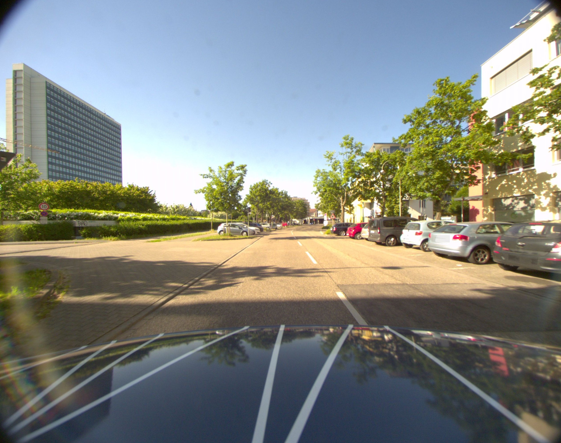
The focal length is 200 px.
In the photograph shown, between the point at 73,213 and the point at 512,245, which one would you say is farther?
the point at 73,213

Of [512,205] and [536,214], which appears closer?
[536,214]

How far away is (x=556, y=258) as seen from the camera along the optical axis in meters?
4.48

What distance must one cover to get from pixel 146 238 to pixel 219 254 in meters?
11.7

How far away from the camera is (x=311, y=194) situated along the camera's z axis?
95.8 ft

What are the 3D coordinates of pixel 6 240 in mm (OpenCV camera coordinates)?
(-20855, 1451, 15603)

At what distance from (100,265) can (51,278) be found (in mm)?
2473

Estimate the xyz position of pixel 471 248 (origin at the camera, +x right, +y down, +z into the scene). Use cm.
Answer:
(643, 90, 669)

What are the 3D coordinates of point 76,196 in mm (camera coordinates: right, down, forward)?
(-27767, -3411, 27868)

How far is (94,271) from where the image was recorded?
21.5 ft

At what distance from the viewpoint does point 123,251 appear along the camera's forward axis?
11077 mm

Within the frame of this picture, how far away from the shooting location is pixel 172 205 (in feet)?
181

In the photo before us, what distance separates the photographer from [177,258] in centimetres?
942

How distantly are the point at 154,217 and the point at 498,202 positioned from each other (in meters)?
36.9

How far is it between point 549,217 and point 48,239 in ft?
123

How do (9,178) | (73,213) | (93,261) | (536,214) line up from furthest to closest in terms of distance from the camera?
(73,213)
(9,178)
(536,214)
(93,261)

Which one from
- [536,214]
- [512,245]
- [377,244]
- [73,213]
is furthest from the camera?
[73,213]

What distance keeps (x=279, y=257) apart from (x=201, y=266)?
345cm

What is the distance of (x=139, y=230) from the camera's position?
1854 centimetres

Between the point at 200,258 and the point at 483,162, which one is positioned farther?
the point at 483,162

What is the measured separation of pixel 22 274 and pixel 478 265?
1434 centimetres

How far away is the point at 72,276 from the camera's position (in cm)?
595

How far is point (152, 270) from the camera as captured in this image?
22.9 ft
